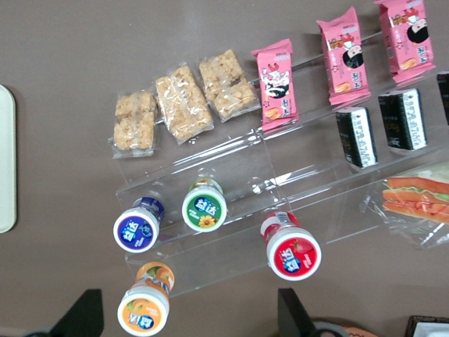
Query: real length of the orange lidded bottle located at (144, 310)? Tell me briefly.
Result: I make the orange lidded bottle located at (144, 310) about 3.6 in.
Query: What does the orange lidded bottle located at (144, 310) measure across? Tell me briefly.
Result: The orange lidded bottle located at (144, 310): about 1.9 in.
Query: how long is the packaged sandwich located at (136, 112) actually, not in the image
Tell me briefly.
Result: around 4.2 in
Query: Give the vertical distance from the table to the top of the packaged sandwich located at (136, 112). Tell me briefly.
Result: Its top is 2.4 in up.
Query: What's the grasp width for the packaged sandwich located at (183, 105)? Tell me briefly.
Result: 2.8 in wide.
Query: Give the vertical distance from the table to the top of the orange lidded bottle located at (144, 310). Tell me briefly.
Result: Its top is 9.2 in up.
